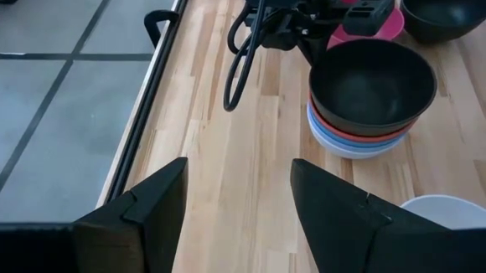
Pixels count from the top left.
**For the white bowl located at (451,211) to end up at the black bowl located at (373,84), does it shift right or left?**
left

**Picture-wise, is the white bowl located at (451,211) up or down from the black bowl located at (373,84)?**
down

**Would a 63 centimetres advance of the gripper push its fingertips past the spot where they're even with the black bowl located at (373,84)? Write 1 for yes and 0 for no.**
1

